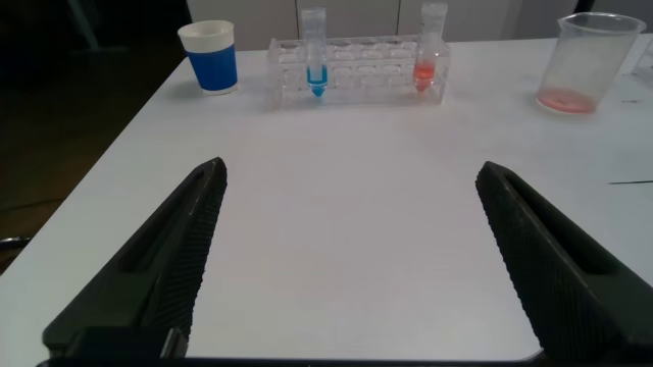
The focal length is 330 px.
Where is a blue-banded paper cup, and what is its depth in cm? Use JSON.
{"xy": [207, 36], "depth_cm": 44.0}
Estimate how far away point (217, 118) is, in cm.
45.3
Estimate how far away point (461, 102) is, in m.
0.461
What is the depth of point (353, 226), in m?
0.298
